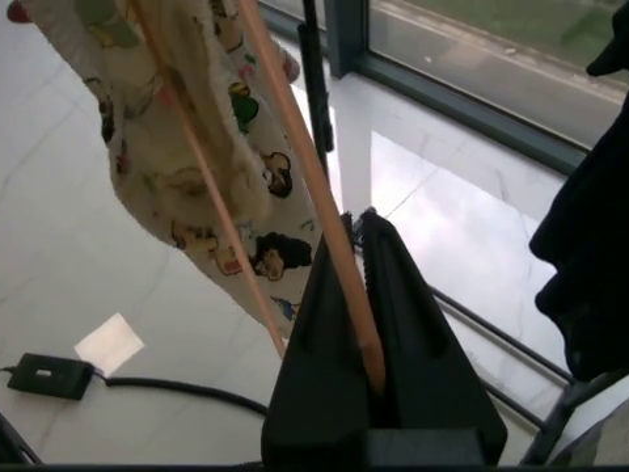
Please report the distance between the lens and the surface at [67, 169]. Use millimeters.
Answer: The surface at [67, 169] sits about 1580 mm away.
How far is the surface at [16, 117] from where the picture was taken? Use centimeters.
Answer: 179.6 cm, roughly.
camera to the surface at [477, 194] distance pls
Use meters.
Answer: I'd estimate 1.292 m.
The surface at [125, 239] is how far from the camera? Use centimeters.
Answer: Looks like 137.0 cm.
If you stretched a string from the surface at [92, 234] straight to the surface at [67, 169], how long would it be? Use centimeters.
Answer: Straight line: 35.8 cm.
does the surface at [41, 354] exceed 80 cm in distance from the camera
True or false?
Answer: True
